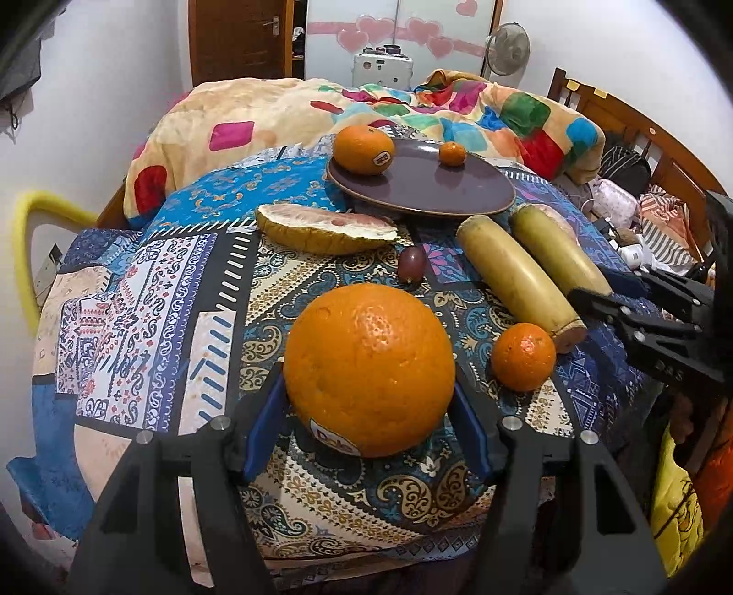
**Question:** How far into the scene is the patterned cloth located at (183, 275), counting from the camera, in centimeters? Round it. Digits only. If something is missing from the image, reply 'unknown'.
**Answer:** 17

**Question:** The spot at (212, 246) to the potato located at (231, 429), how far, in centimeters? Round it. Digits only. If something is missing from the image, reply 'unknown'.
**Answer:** unknown

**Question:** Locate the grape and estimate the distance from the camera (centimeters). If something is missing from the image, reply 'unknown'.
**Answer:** (411, 263), 18 cm

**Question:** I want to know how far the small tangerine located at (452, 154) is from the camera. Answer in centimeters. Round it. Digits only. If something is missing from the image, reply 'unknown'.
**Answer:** 29

